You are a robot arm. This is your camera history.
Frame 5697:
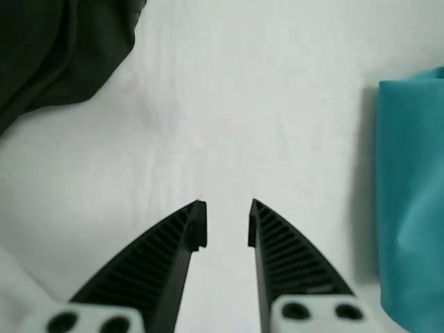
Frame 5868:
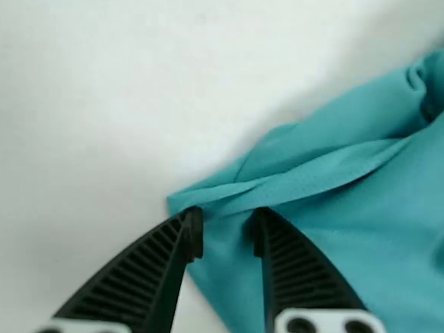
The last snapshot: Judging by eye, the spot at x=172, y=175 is 13 cm from the camera.
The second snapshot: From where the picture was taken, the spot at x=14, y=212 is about 13 cm away.
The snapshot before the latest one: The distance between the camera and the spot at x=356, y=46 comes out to 17 cm.
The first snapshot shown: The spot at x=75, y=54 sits 16 cm from the camera.
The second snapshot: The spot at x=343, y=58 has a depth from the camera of 12 cm.
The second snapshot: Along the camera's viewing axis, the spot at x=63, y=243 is 13 cm out.
